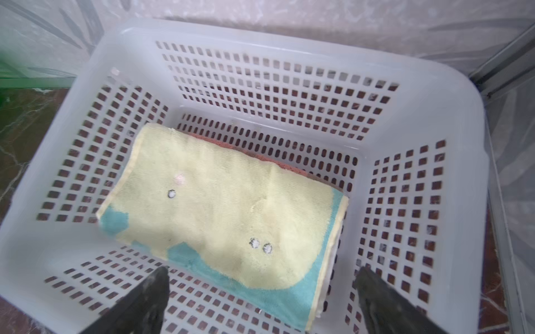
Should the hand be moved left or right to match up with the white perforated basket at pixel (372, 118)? right
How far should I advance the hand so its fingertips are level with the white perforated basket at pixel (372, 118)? 5.5 in
